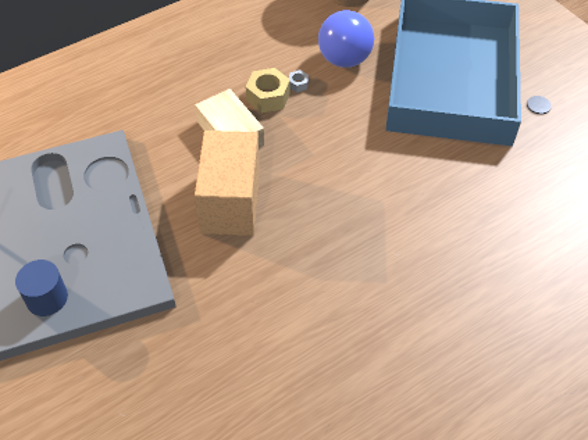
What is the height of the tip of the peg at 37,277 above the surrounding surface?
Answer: 3.1cm
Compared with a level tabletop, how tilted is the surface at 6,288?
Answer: 0 deg
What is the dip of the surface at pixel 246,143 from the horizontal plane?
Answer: 0 deg
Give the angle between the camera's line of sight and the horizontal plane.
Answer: 55 deg
